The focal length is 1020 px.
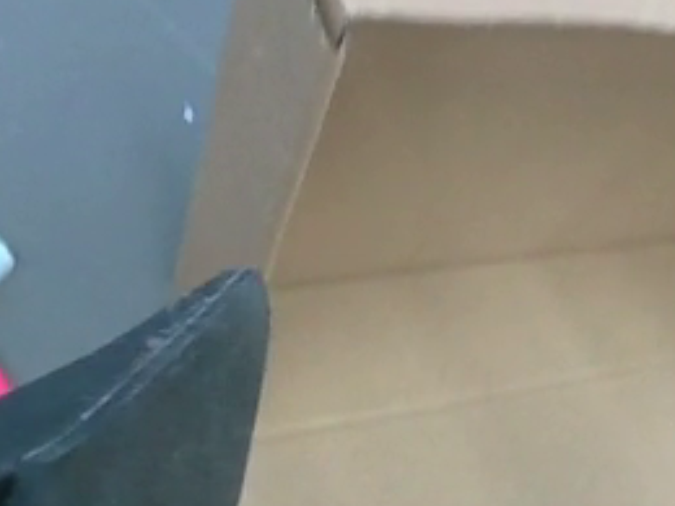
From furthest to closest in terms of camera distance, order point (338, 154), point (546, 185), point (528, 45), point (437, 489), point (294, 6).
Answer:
point (546, 185), point (437, 489), point (338, 154), point (528, 45), point (294, 6)

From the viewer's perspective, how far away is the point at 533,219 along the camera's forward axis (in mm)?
398

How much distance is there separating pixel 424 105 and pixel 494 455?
0.132 metres

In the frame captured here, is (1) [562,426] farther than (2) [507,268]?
No

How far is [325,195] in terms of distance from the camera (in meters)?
0.344

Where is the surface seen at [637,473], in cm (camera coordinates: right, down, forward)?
(11.2, 8.3, 37.7)

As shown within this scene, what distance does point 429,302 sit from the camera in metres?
0.398

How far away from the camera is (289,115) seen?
0.245 meters

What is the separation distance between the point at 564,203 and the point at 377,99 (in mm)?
119

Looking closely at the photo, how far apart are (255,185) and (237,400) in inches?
5.52

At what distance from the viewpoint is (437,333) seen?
391 millimetres

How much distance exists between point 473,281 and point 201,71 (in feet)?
0.479

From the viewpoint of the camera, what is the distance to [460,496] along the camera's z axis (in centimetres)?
35.6

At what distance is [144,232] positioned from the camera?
0.386 m

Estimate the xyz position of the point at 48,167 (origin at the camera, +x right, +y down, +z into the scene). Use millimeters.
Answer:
(-106, -32, 392)

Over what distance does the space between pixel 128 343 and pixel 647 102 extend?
0.277m

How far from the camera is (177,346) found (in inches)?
4.56

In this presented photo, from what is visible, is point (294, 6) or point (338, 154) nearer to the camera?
point (294, 6)

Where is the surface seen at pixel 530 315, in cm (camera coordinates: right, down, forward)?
(7.8, 2.5, 40.7)

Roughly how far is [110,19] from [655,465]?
0.947 feet

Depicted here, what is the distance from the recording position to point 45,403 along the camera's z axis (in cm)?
10.0

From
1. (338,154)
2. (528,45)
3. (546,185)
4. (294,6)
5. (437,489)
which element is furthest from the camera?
(546,185)
